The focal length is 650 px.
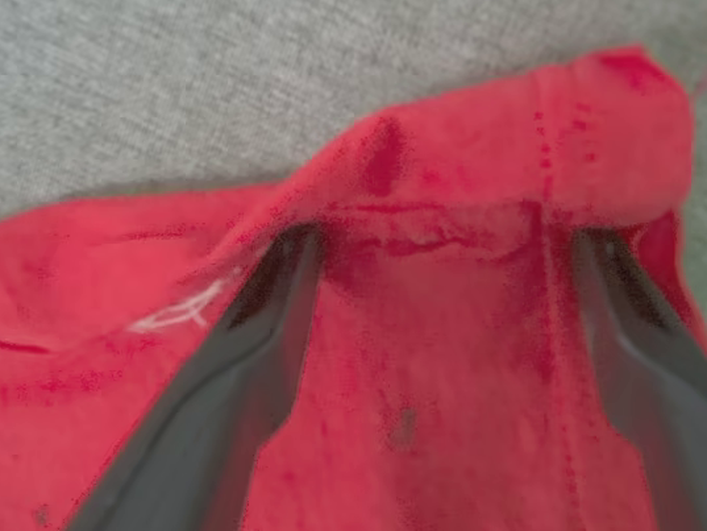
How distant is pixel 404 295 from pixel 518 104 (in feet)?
0.118

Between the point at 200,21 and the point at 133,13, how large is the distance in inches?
0.44

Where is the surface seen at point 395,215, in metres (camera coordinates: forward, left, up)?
(0.101, -0.007, 0.008)

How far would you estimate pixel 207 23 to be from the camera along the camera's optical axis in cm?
10.1

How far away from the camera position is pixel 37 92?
0.111 metres

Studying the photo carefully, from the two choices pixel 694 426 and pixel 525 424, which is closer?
pixel 694 426

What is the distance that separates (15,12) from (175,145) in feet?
0.112

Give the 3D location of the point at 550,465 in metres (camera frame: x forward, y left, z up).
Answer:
(0.109, -0.033, -0.034)

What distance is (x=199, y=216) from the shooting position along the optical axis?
0.111 metres

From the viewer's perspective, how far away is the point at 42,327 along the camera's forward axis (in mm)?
123

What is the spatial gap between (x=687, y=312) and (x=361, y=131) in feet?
0.186

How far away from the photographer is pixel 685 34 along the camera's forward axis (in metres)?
0.085

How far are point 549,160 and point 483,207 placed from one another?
1.2cm

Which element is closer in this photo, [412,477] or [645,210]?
[645,210]

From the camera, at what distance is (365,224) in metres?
0.104

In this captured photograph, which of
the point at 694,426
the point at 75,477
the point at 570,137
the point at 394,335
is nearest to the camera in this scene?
the point at 694,426

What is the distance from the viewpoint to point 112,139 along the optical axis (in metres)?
0.110

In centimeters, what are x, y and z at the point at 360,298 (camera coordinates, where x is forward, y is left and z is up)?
(10.9, -0.1, -0.5)

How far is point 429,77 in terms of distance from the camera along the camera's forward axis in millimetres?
95

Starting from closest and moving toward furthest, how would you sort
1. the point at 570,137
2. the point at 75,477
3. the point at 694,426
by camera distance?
the point at 694,426, the point at 570,137, the point at 75,477

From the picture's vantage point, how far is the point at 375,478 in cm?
11.6

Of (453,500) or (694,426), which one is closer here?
(694,426)
